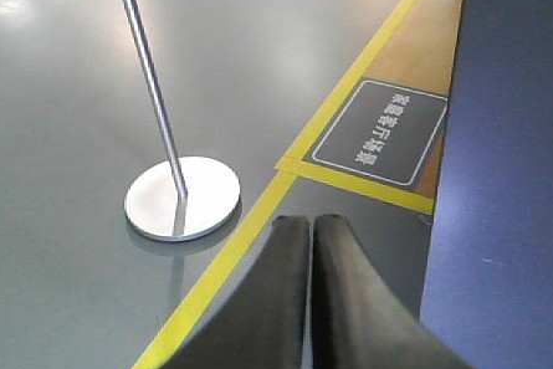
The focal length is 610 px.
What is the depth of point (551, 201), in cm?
58.2
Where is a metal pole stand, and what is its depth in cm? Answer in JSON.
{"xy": [182, 198], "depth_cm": 150.3}
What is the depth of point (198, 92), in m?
1.980
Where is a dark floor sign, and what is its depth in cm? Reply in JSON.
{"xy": [380, 136], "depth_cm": 176.7}
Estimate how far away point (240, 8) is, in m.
2.485
